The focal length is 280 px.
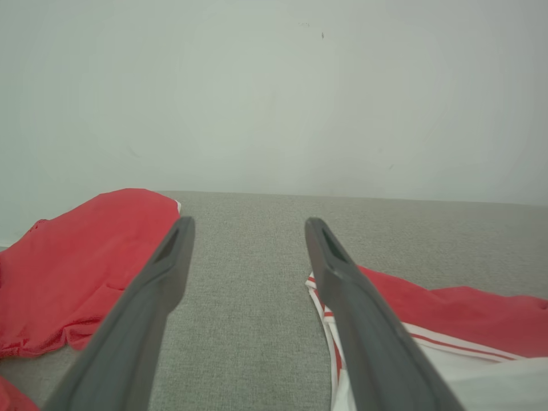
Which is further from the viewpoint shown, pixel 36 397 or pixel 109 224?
pixel 109 224

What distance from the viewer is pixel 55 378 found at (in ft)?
0.572

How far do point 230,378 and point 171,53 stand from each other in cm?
56.1

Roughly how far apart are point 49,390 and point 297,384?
0.587 feet

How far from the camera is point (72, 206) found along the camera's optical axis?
2.131 feet

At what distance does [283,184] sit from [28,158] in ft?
2.045

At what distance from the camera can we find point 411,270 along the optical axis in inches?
11.61

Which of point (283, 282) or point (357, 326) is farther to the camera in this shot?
point (283, 282)

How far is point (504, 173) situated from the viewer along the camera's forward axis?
0.647m

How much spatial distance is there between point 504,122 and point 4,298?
33.52 inches

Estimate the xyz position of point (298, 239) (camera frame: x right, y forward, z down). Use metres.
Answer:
(0.028, 0.333, 0.040)

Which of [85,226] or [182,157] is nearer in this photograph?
[85,226]

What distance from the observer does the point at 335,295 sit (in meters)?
0.083

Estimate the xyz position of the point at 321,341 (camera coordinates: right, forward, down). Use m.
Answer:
(0.037, 0.217, 0.107)

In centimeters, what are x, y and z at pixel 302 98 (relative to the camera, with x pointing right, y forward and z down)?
(5.6, 56.7, -21.3)

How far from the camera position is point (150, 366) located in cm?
6.4

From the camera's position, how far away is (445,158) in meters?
0.629

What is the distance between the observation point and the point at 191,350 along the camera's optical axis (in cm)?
20.3

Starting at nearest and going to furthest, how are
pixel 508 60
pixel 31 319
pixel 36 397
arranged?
pixel 36 397, pixel 31 319, pixel 508 60

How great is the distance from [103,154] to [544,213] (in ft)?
2.740

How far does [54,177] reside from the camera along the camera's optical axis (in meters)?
0.617

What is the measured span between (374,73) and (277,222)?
0.377 metres

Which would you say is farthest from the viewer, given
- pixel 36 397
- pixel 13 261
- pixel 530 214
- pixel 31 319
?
pixel 530 214
